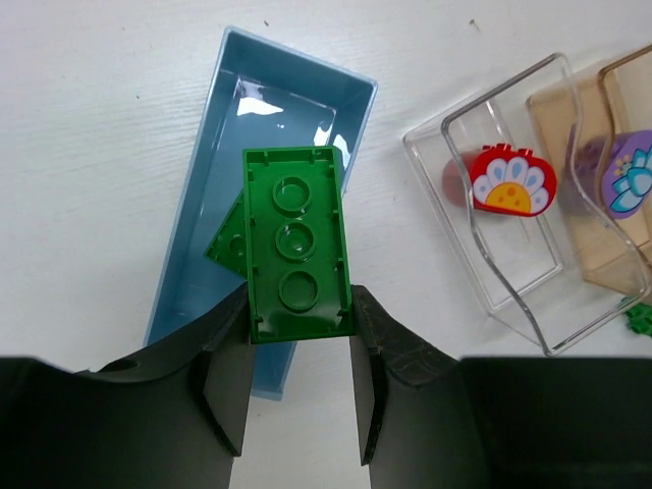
- range to point (x=15, y=304) (m): 0.25
- depth reading for the flat green brick at (x=295, y=238) (m): 0.13
- Euclidean the flat green brick at (x=295, y=238)–the light blue bin at (x=285, y=101) (m): 0.15
- the light blue bin at (x=285, y=101) vs point (x=490, y=337) farther: point (x=490, y=337)
